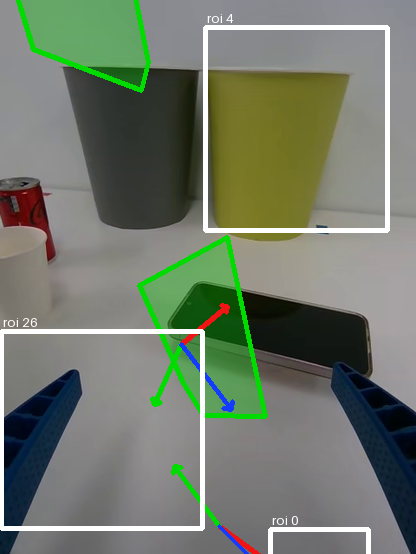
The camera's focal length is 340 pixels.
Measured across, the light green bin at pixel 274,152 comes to 7 in.
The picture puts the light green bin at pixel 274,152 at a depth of 18 in.
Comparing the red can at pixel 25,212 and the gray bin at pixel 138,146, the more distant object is the gray bin.
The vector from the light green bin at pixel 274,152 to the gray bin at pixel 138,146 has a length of 7 in.
